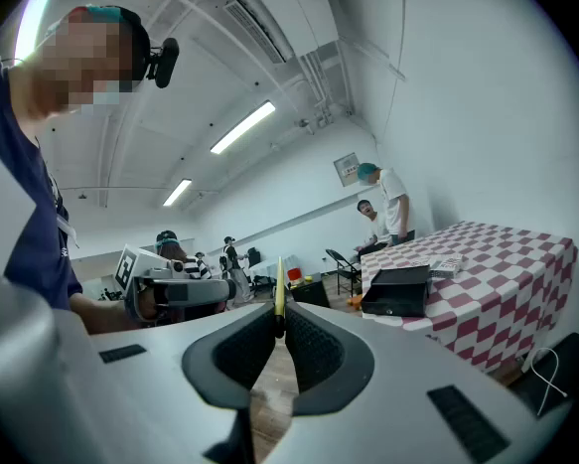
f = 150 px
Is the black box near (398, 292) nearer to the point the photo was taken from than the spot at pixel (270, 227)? yep
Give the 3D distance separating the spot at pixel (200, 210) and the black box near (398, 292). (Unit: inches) A string stretched from the spot at pixel (200, 210) to the black box near (398, 292) would measure 210.8in.
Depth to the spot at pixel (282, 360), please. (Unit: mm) The depth of the spot at pixel (282, 360) is 1304mm.
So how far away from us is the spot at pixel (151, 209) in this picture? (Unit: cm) From where the picture was taken, the spot at pixel (151, 209) is about 340.8cm away.
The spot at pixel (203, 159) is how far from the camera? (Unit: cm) The spot at pixel (203, 159) sits 279.3cm from the camera.
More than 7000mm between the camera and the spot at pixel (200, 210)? nope
